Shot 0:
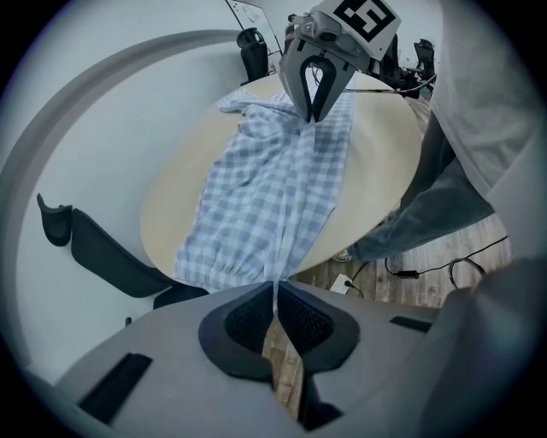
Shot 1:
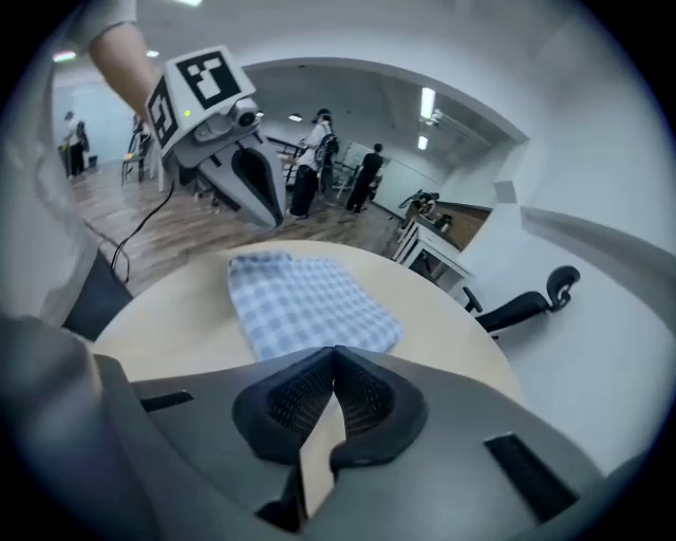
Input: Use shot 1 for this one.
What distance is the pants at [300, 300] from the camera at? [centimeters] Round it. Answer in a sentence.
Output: That's 25 cm.
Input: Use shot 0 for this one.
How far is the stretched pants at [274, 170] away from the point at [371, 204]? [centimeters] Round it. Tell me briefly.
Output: About 13 cm apart.
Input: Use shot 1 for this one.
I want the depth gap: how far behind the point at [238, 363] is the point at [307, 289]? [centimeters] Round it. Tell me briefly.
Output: Roughly 12 cm farther from the camera.
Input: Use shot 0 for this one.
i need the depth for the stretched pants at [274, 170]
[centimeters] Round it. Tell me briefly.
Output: Depth: 17 cm.
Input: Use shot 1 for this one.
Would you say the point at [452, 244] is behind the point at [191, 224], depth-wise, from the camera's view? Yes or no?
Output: yes
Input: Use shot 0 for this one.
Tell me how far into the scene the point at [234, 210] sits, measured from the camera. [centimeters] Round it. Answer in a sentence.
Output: The camera is 17 cm from the point at [234, 210].
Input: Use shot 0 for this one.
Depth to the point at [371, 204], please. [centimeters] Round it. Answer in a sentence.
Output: It's 12 cm away.
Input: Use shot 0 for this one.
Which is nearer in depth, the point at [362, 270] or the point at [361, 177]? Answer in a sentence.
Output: The point at [361, 177] is in front.
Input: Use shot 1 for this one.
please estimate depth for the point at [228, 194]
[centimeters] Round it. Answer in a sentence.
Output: It's roughly 13 cm from the lens.
